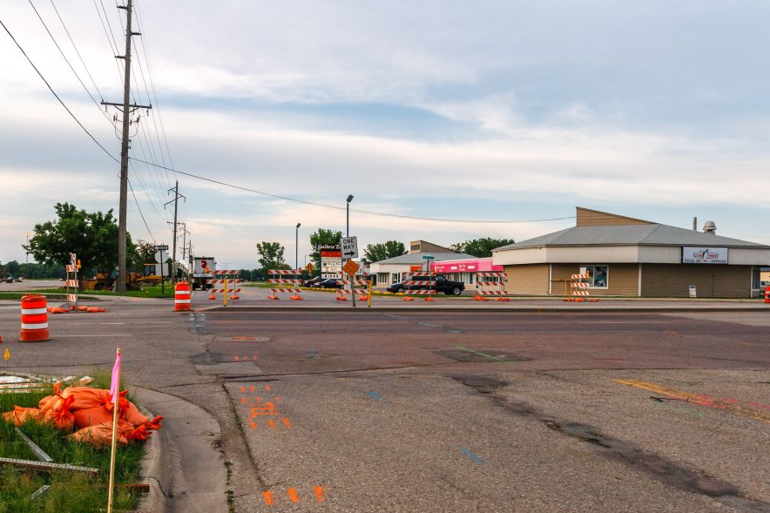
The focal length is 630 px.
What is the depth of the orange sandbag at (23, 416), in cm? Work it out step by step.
Opposite edges: (2, 415), (42, 418)
Real span ≈ 35.5 cm
Span in pixels = √((42 - 2)² + (418 - 415)²) = 40 px
Depth = focal length · real span / span in pixels = 630 · 35.5 / 40 = 559.1 cm
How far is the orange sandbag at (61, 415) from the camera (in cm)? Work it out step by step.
Opposite edges: (60, 396), (60, 430)
Real span ≈ 28.9 cm
Span in pixels = 430 - 396 = 34 px
Depth = focal length · real span / span in pixels = 630 · 28.9 / 34 = 535.5 cm
